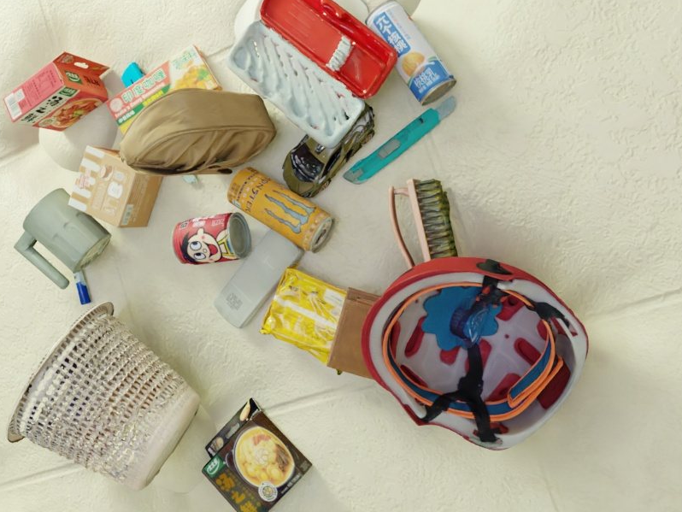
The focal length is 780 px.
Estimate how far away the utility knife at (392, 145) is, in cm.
101.5
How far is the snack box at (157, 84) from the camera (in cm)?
113.0
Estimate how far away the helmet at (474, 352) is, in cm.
90.5
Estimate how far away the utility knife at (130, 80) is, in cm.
115.3
